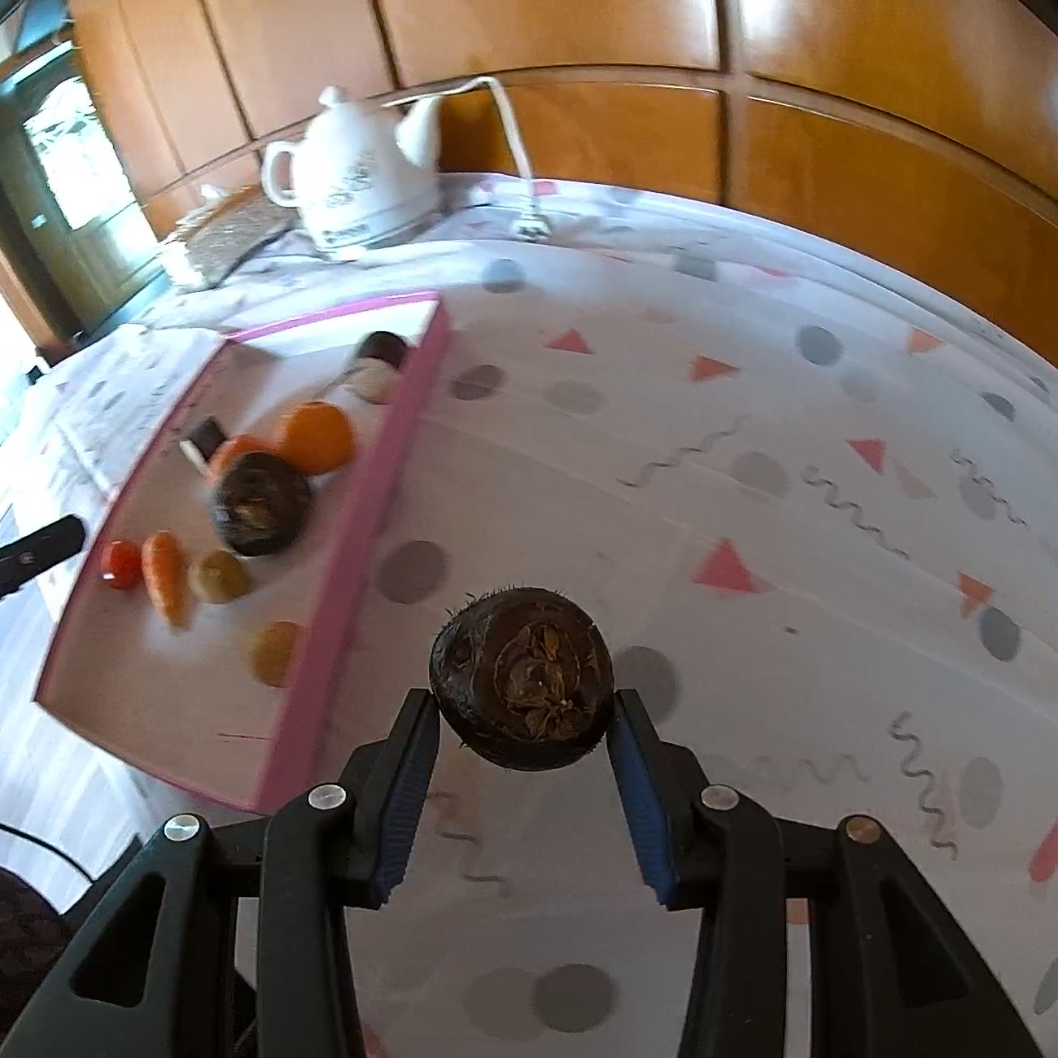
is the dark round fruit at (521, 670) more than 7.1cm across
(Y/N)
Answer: N.
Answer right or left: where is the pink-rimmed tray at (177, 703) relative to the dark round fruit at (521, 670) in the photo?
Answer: Left.
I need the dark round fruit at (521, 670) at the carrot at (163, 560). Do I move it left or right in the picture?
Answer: Left.
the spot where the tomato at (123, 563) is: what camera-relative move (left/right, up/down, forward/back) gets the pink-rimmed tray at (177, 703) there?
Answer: Left: 6.1cm, up: 6.5cm, forward: 2.7cm.
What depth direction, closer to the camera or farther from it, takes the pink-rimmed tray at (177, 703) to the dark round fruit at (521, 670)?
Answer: Closer.
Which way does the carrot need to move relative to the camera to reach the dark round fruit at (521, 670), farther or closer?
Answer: Closer.
